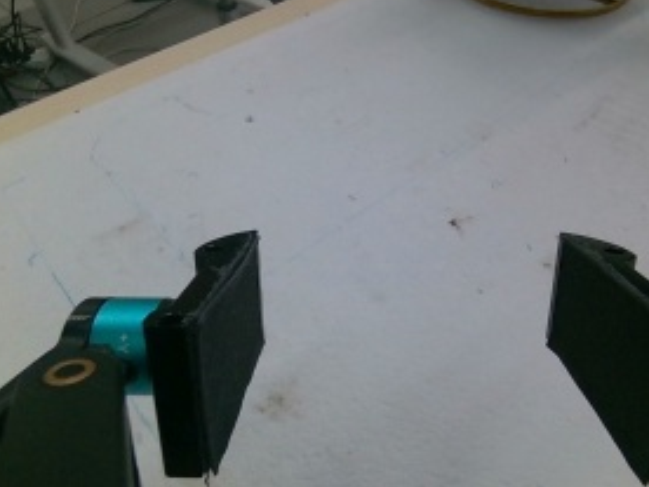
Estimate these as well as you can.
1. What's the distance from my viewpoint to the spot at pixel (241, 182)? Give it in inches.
11.6 inches
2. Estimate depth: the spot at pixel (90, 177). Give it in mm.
308 millimetres
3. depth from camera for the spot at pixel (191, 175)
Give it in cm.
30.2 centimetres
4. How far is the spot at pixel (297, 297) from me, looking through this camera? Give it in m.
0.237 metres
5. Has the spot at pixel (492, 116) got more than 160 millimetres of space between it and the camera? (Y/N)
Y
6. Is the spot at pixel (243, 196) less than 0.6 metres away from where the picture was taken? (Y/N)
Y
